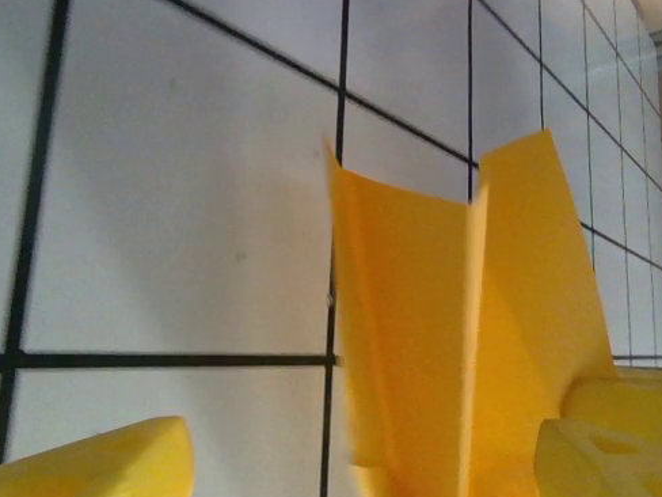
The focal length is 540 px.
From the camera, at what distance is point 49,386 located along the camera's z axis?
0.399 ft

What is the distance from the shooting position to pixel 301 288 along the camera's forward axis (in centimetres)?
18.0

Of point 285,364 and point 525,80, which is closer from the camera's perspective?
point 285,364

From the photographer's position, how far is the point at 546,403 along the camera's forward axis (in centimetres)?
16.5

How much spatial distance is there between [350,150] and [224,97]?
5.8 cm

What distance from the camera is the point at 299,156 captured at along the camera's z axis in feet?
0.605

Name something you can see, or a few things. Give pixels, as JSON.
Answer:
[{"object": "paper", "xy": [465, 368]}]

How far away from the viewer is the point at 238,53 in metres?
0.168

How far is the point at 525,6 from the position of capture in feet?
1.149

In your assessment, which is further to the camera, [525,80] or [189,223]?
[525,80]

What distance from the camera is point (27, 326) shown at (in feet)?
0.392

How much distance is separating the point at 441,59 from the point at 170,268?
0.181 meters

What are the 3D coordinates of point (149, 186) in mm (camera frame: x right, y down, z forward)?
(-48, -16, 143)

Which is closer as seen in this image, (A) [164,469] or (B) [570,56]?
(A) [164,469]

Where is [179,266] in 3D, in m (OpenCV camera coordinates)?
(-0.041, 0.005, 0.148)

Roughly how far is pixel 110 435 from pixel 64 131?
7.7 centimetres

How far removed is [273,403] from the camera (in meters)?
0.168
